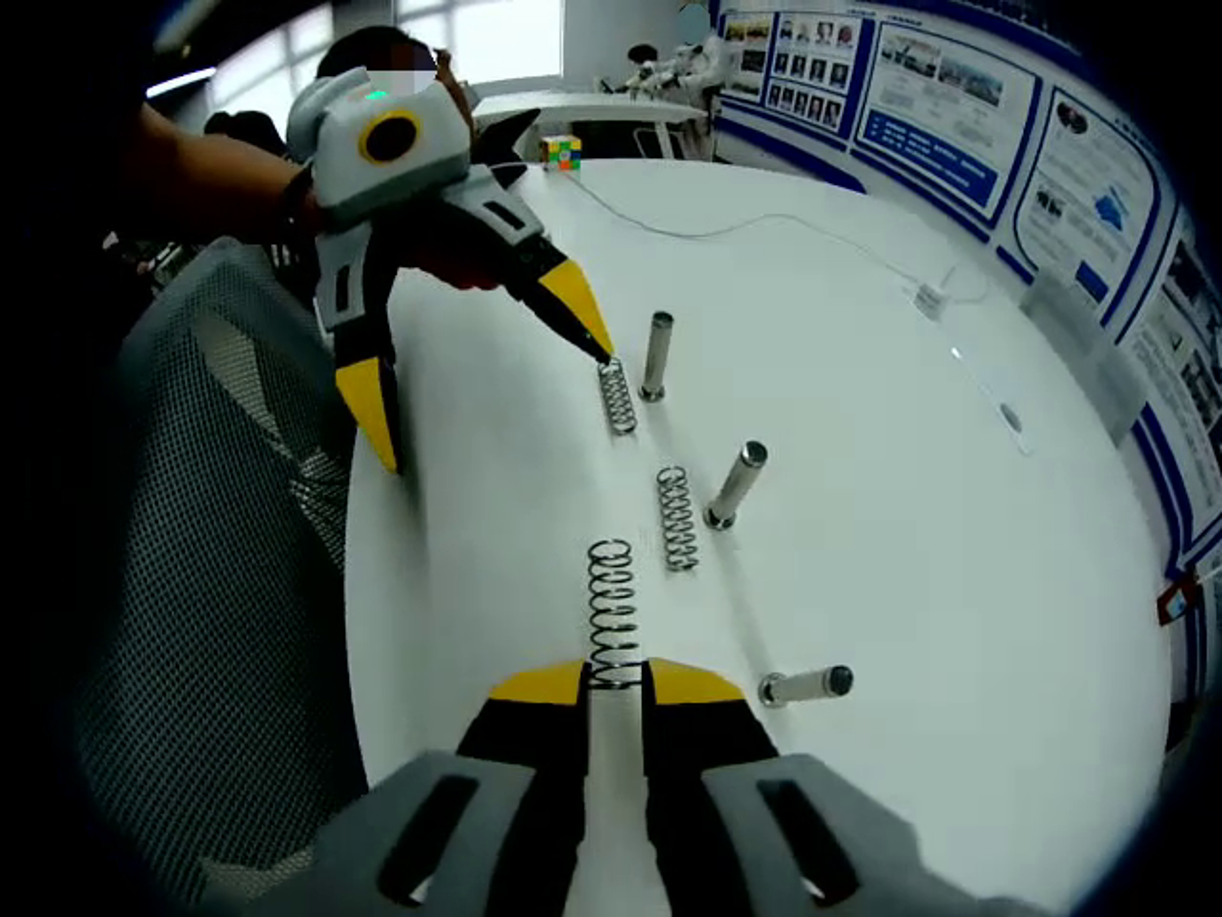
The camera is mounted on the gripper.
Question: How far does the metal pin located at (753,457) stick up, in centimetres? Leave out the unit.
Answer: 5.8

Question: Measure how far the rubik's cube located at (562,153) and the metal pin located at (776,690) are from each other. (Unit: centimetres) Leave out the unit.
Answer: 72.7

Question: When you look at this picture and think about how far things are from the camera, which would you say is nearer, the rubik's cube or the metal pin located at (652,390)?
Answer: metal pin

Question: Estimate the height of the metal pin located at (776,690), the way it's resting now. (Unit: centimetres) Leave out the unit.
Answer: 5.9

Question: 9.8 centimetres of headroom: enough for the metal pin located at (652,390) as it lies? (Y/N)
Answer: Y

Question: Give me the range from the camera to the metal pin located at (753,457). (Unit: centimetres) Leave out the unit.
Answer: 15.4

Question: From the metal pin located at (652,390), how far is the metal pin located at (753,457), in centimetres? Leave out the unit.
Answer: 10.1

